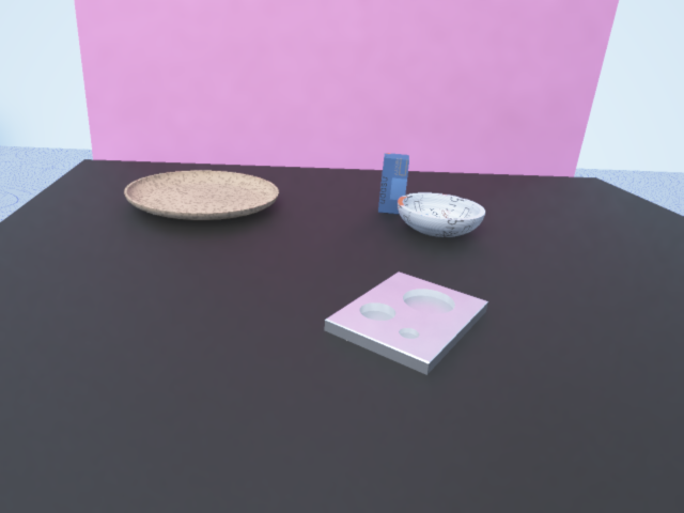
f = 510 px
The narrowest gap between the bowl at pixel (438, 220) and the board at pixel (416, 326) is 0.100 m.
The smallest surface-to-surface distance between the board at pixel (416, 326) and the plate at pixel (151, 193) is 0.176 m.
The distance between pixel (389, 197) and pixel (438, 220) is 0.093 m.
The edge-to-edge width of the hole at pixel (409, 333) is 0.013 m.
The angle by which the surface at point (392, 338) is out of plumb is 89 deg.
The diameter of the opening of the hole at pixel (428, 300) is 0.037 m.
